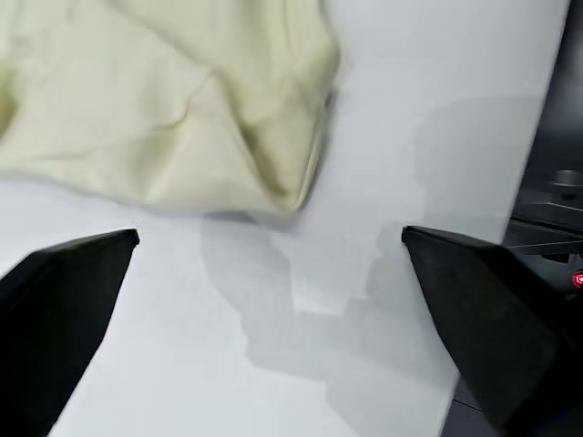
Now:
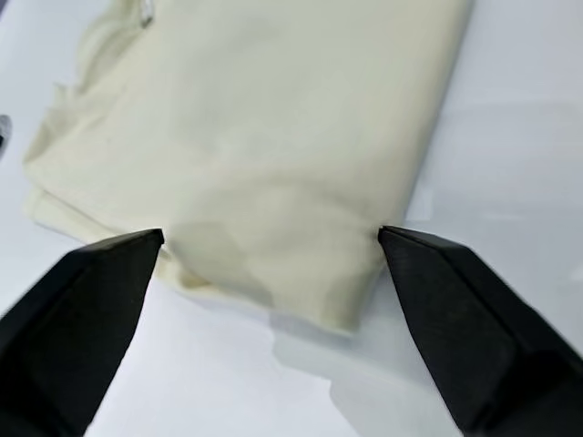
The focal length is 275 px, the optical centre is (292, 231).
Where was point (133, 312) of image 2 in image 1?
on the gripper
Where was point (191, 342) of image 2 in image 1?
out of view
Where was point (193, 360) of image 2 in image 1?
out of view
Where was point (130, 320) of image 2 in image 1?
on the gripper
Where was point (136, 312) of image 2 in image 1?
on the gripper
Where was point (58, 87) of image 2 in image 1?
out of view
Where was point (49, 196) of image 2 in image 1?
out of view
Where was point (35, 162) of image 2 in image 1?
out of view
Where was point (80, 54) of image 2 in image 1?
out of view
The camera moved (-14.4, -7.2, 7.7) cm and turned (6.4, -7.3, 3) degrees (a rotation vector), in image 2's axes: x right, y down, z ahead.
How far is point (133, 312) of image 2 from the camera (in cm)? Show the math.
In image 1: it moves with the camera, so can't triangulate
Depth by eye ≈ 8.3 cm
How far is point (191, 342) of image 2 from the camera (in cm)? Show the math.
In image 1: out of view, so can't triangulate
Depth by eye ≈ 13.7 cm
